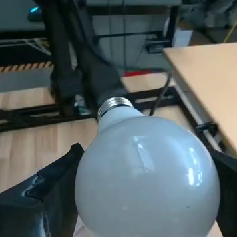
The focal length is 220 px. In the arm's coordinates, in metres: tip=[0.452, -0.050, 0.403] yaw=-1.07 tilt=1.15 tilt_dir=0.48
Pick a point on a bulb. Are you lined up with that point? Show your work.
Bulb: pixel (146, 174)
Spot straight below the gripper: (142, 154)
Offset right in the picture ≈ -0.003 m
Offset up in the picture ≈ -0.026 m
Picture right, in the arm's axes = (cos(yaw), sin(yaw)) = (cos(-1.07), sin(-1.07)) = (0.480, -0.877)
Picture up, in the arm's axes = (-sin(yaw), cos(yaw)) = (0.877, 0.480)
Move = offset right × picture right + offset up × picture up = -0.003 × (0.480, -0.877) + (-0.026) × (0.877, 0.480) = (-0.024, -0.010) m
New position = tip + move = (0.452, -0.050) + (-0.024, -0.010) = (0.428, -0.060) m
Distance to move = √((-0.024)² + (-0.010)²) = 0.026 m
Lined up (within 0.02 m)? 0.026 ≥ 0.02, so no
